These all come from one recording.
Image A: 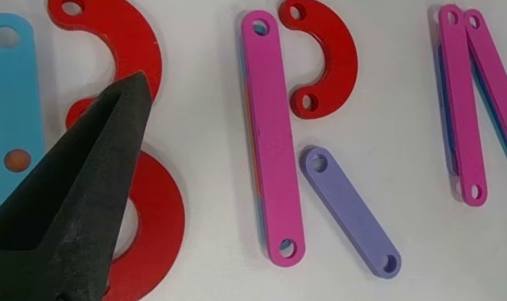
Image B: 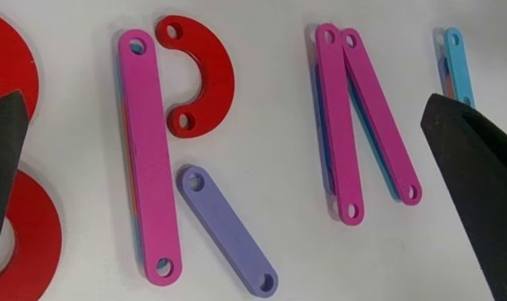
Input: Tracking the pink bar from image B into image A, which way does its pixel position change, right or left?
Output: Right
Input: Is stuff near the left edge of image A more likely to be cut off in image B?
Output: Yes
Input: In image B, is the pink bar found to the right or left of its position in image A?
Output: Left
